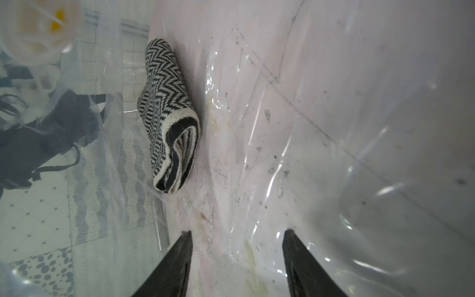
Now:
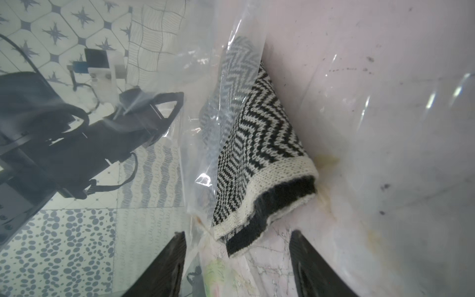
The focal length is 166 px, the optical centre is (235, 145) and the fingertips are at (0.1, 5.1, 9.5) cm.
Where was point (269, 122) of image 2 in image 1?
[176, 92]
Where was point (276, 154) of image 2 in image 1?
[178, 106]
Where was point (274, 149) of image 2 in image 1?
[178, 104]
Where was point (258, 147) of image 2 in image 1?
[168, 103]
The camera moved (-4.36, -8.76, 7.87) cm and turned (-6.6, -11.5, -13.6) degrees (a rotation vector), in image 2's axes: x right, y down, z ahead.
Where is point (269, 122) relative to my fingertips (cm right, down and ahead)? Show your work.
In image 1: (176, 92)
Lens distortion: small, but non-square pixels can throw off triangulation
Depth by eye: about 14.1 cm
Right of the camera: about 2.9 cm
Down from the camera: about -1.8 cm
Offset = (right, down, depth) - fingertips = (2.9, -1.8, 14.1) - (0.1, 5.1, 9.5) = (2.8, -6.9, 4.6) cm
Would the fingertips close on that exact spot? no
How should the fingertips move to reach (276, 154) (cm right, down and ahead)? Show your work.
In image 1: (178, 106)
Lens distortion: small, but non-square pixels can throw off triangulation
Depth by eye: about 12.0 cm
Right of the camera = (x - centre x) * depth / focal length = (276 - 235) * 12.0 / 166 = 3.0 cm
Down from the camera = (y - centre y) * depth / focal length = (154 - 145) * 12.0 / 166 = 0.7 cm
Offset = (right, down, depth) - fingertips = (3.0, 0.7, 12.0) - (0.1, 5.1, 9.5) = (2.9, -4.4, 2.5) cm
Would the fingertips close on that exact spot? no
